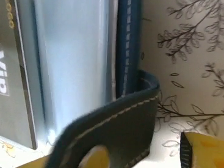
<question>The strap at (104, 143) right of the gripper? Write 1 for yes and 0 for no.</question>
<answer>0</answer>
